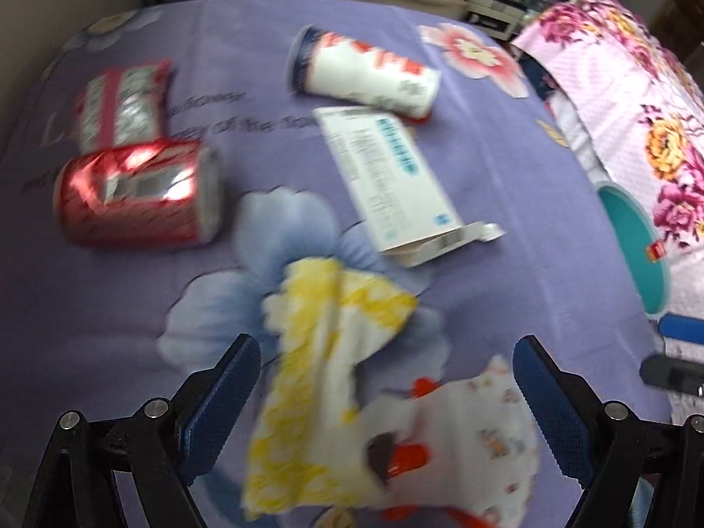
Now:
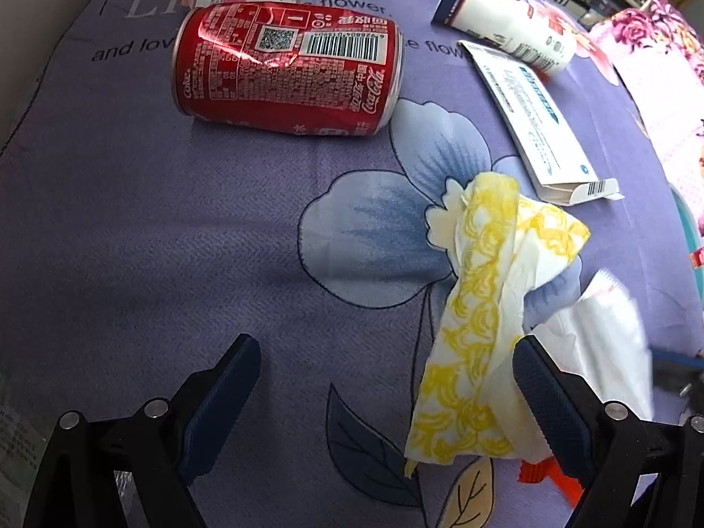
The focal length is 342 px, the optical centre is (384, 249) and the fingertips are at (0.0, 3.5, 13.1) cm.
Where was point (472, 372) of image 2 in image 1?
[283, 442]
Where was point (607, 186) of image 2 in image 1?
[469, 232]
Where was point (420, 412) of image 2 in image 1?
[250, 473]
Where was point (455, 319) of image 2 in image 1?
[276, 397]
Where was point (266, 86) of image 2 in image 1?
[117, 228]
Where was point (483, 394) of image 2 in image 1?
[304, 458]
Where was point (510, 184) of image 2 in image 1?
[327, 267]
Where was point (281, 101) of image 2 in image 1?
[130, 236]
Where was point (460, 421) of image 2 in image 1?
[277, 481]
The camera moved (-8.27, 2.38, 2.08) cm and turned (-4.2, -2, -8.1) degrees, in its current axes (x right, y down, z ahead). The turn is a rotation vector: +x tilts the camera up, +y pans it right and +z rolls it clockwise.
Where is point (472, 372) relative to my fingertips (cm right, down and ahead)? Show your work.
Match in image 1: (283, 442)
Lens distortion: too large to triangulate
Estimated depth ≈ 11.6 cm
Right of the camera ≈ 3.2 cm
Down from the camera ≈ 4.5 cm
Offset = (right, down, depth) - fingertips = (3.2, 4.5, 11.6) - (0.0, 3.5, 13.1) = (3.2, 1.0, -1.5) cm
Would the fingertips close on that exact spot? maybe
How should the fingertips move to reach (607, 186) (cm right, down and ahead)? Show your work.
Match in image 1: (469, 232)
Lens distortion: too large to triangulate
Estimated depth ≈ 18.6 cm
Right of the camera ≈ 14.5 cm
Down from the camera ≈ -4.1 cm
Offset = (right, down, depth) - fingertips = (14.5, -4.1, 18.6) - (0.0, 3.5, 13.1) = (14.5, -7.6, 5.5) cm
Would the fingertips close on that exact spot? no
